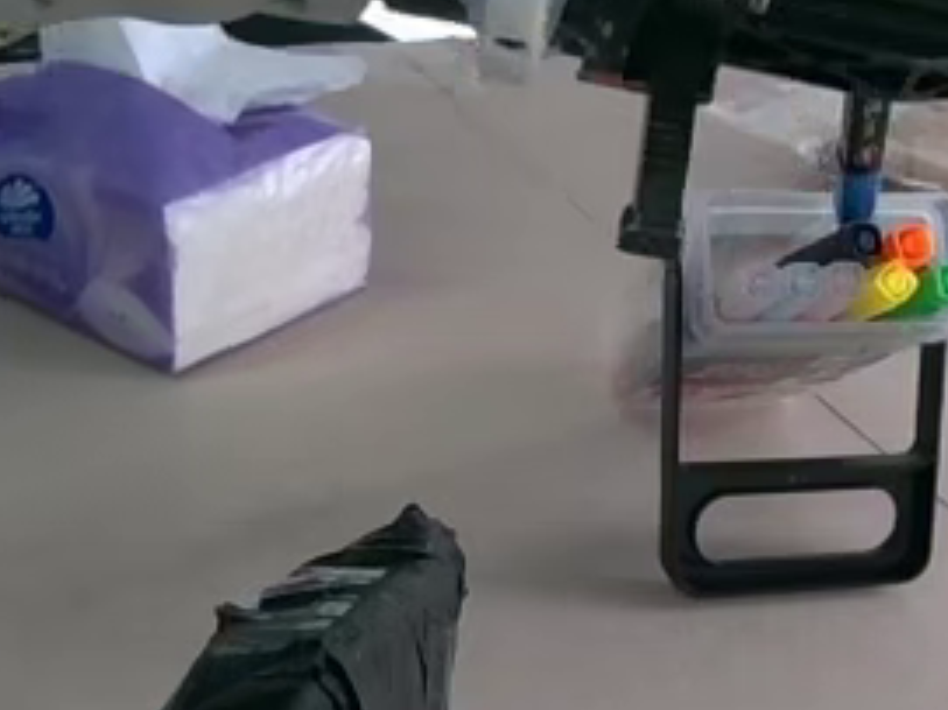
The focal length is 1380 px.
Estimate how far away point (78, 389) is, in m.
0.402
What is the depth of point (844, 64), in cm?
28.9
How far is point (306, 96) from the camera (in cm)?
45.5
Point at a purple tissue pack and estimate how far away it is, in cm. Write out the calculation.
Location: (176, 232)
Opposite edges: (118, 349), (169, 95)
Span in the image = √((169 − 118)² + (349 − 95)²) = 259 px
Real span ≈ 8.1 cm
Depth = focal length × real span / span in the image = 1380 × 8.1 / 259 = 43.2 cm
